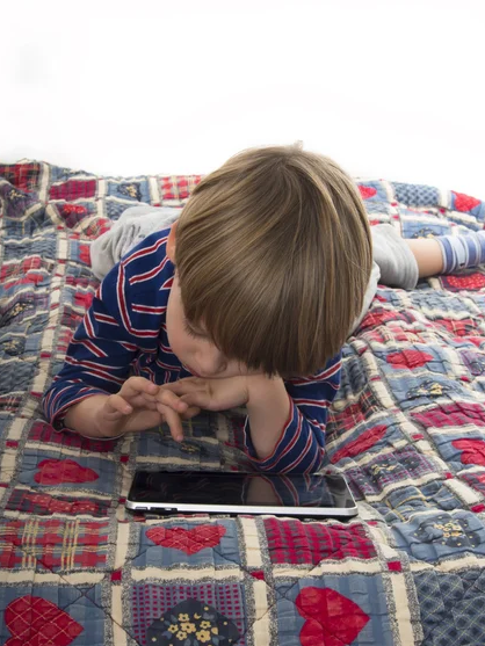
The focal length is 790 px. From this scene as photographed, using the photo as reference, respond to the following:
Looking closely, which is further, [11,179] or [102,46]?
[102,46]

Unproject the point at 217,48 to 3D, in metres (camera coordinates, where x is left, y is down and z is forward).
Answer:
(0.08, -0.83, 2.39)

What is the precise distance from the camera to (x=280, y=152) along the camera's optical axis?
2.81 feet

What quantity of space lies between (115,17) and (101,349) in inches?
63.1

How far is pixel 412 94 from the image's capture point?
2.49 metres

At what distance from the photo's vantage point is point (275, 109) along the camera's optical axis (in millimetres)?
2425

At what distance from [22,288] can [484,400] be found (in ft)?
2.49

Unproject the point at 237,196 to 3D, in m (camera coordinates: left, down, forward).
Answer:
(0.01, -0.13, 0.81)

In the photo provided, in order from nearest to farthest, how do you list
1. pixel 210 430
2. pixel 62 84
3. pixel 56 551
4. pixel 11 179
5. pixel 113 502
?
pixel 56 551, pixel 113 502, pixel 210 430, pixel 11 179, pixel 62 84

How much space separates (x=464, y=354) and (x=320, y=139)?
1.30 meters

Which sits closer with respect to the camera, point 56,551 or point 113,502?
point 56,551

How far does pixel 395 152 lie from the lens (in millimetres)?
2415

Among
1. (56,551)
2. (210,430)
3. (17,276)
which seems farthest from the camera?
(17,276)

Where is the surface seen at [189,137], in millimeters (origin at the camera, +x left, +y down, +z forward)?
(156, -550, 2338)

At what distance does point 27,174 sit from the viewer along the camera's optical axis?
1.67 meters

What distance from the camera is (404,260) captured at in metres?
1.49

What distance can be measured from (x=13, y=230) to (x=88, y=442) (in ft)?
2.21

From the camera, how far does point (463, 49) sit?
2.51 meters

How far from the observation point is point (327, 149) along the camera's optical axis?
93.5 inches

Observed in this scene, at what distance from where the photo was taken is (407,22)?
8.11ft

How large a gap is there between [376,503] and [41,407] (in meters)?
0.45

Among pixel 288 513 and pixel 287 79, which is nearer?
pixel 288 513

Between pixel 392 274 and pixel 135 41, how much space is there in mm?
1280
